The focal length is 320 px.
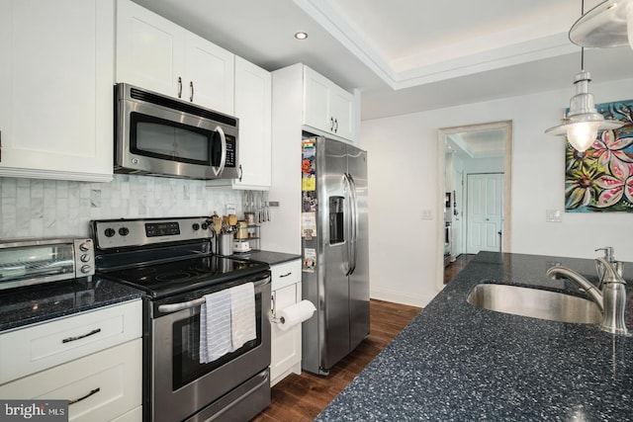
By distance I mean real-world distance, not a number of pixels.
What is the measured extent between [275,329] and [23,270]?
1.35 meters

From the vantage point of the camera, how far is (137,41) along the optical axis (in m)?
1.65

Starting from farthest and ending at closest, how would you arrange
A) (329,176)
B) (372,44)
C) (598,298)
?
1. (372,44)
2. (329,176)
3. (598,298)

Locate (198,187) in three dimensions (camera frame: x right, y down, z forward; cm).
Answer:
(-87, -17, 233)

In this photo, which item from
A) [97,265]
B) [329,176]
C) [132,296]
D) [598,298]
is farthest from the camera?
[329,176]

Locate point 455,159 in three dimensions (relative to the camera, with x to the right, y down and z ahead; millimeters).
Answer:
(1956, -724, 4465)

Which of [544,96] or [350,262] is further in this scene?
[544,96]

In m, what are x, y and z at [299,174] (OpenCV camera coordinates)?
(-0.13, -0.27, 2.38)

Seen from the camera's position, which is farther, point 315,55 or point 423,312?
point 315,55

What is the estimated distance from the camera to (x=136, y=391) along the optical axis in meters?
1.36

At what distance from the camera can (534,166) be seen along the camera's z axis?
3.27 meters

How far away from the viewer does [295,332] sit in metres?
2.29

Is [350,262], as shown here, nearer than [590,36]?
No

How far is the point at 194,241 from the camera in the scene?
222cm

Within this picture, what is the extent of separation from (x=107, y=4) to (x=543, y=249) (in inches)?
156

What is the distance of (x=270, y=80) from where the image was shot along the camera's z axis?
8.18 feet

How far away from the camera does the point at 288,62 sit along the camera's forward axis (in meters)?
2.55

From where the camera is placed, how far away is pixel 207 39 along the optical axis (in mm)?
2207

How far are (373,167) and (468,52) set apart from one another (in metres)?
1.75

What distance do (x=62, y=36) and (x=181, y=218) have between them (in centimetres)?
114

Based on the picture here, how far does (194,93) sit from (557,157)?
338 cm

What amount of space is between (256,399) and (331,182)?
151cm

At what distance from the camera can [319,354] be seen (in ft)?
7.64
